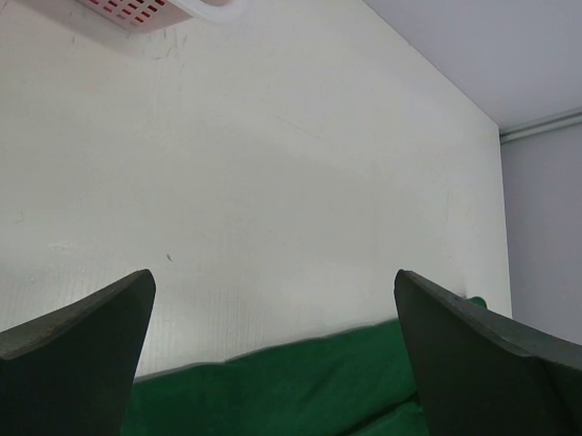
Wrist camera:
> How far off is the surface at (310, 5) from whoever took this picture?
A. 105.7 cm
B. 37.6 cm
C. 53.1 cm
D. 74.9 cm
C
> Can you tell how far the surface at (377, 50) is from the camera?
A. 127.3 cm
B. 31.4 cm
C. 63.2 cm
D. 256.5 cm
C
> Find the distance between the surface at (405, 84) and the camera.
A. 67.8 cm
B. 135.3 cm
A
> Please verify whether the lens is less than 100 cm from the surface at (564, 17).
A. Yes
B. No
A
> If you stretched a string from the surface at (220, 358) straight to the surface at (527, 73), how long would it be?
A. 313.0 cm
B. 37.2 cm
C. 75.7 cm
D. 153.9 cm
C
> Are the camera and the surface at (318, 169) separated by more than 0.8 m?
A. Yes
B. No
B
